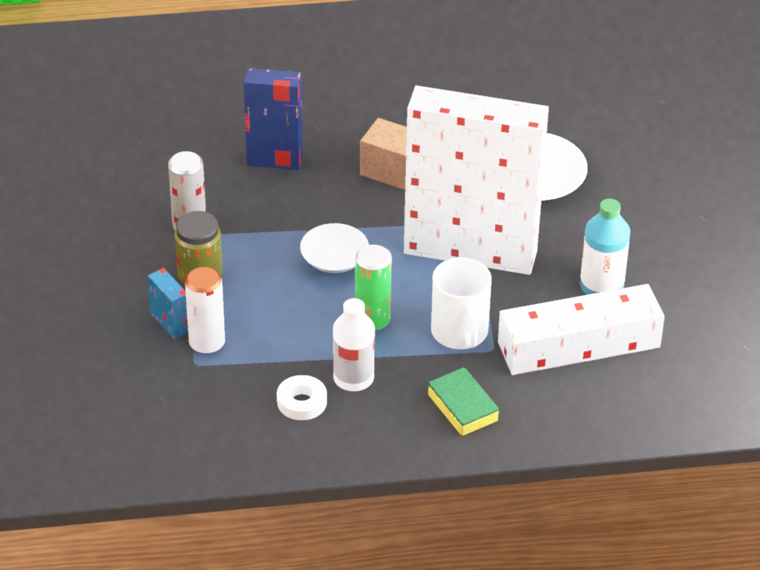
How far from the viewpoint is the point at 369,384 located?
3401 millimetres

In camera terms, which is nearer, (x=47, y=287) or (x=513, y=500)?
(x=47, y=287)

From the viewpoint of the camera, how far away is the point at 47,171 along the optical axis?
3735mm

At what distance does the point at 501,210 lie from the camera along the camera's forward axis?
137.65 inches

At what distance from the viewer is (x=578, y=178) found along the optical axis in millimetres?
3708

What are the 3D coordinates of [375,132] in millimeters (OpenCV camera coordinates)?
(-7, -243, 3702)

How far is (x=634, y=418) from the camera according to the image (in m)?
3.362

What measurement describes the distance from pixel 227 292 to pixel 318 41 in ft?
2.073

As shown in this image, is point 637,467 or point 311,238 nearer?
point 637,467

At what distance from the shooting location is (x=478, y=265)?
3.439 m

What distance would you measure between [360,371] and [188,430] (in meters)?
0.262

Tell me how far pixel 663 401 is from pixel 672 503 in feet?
2.475

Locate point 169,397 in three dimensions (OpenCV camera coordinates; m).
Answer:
(-0.306, 0.164, 3.381)

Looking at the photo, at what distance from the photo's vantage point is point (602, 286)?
351.9 cm

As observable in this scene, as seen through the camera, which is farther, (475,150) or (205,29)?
(205,29)

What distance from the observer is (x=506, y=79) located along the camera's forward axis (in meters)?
3.918

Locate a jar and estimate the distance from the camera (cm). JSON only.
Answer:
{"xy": [197, 243], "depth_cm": 347.9}

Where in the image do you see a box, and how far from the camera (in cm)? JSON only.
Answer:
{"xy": [273, 118], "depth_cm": 367.4}

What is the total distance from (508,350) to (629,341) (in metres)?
0.181
